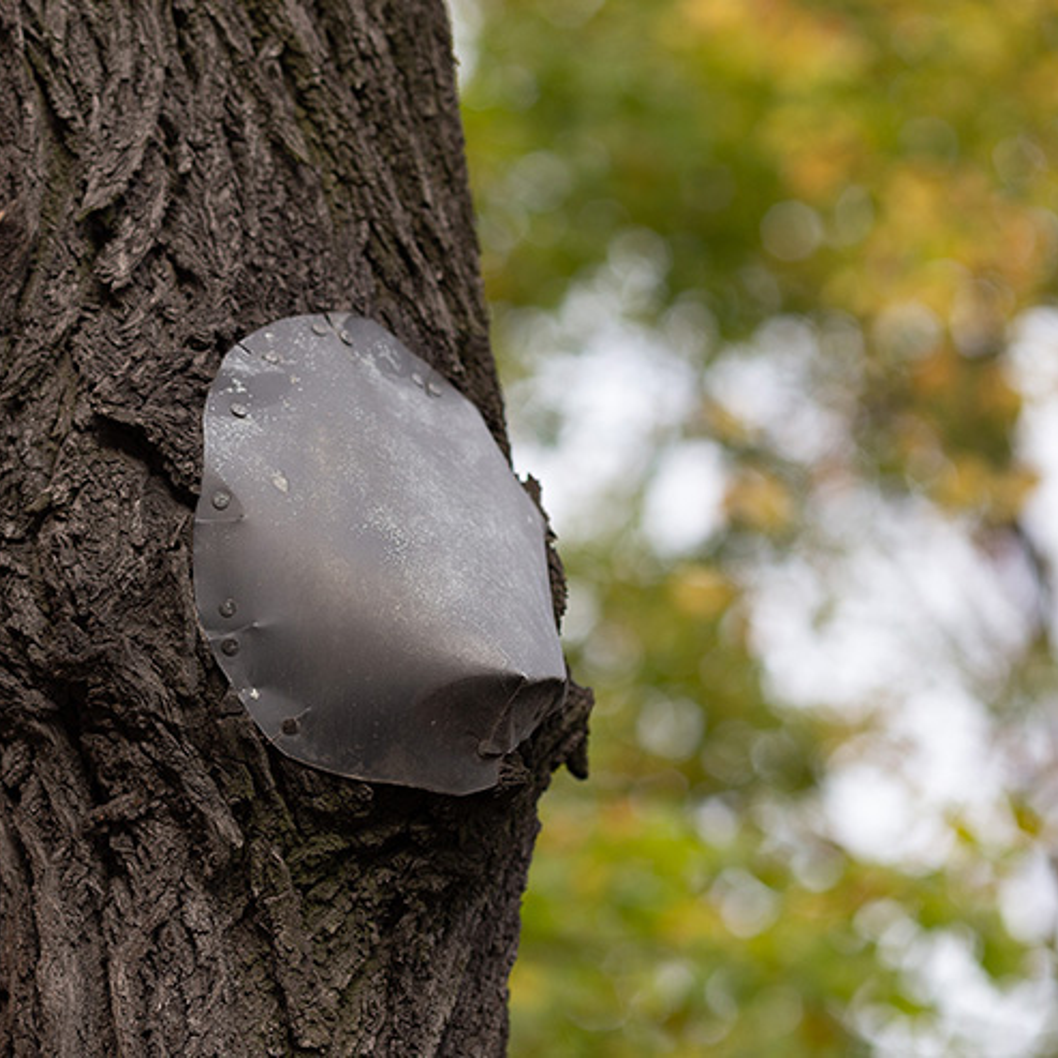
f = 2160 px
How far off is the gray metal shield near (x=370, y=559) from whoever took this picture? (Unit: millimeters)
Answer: 1110 mm
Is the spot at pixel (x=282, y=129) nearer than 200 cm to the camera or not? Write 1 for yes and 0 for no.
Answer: 1
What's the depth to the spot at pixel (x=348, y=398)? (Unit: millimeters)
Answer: 1170 mm
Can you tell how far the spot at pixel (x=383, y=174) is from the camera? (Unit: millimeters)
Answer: 1256 mm
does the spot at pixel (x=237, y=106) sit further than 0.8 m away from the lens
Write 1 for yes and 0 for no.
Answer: 1
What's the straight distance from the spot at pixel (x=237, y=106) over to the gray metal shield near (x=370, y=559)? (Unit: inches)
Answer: 11.1 in
